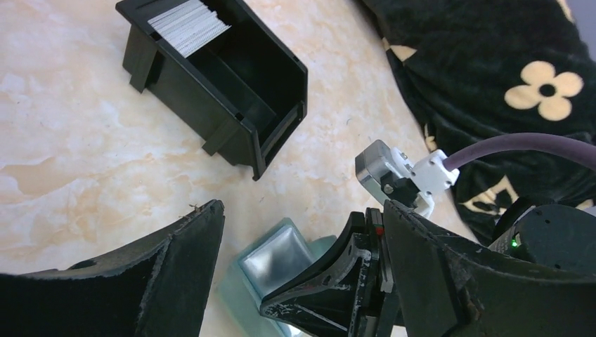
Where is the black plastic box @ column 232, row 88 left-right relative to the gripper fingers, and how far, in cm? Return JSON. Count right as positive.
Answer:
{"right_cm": -8.4}
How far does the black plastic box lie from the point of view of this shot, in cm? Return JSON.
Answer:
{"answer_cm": 36.2}
